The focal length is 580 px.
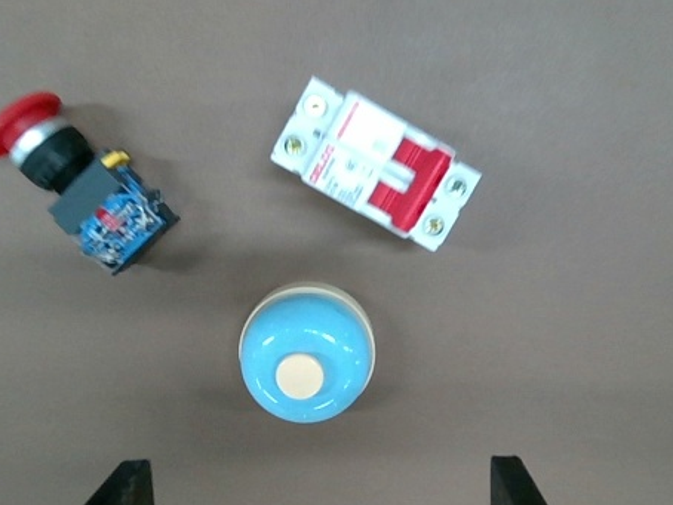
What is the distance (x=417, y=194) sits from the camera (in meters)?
0.195

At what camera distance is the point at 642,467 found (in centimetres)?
28.2

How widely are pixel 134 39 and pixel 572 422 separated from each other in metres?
0.276

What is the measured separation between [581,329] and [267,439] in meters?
0.163

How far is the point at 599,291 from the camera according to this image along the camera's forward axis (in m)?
0.270

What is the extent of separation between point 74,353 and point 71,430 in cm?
4.0

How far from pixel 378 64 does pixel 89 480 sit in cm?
24.8

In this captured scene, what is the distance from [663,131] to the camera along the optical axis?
0.259 m

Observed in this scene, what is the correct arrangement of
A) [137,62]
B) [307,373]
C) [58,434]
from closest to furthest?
[307,373]
[137,62]
[58,434]

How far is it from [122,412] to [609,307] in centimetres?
24.4

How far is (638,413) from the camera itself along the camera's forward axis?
0.278 m

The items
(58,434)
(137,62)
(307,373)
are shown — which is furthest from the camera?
(58,434)

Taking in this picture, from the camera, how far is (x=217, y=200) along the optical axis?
0.269 m

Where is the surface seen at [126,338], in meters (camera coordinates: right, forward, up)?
(-0.101, 0.280, -0.042)

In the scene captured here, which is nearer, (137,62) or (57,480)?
(137,62)

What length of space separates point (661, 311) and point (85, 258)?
0.911 feet

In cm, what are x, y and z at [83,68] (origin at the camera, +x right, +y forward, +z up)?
(-11.4, 26.2, 8.3)

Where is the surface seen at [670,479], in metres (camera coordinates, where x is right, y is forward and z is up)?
(0.171, 0.282, -0.116)

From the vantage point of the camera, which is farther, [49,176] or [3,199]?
[3,199]

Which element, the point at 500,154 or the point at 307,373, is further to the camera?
the point at 500,154

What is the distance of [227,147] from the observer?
0.872 ft

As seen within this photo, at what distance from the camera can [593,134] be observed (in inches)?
10.24

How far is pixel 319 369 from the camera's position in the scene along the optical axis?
241 millimetres
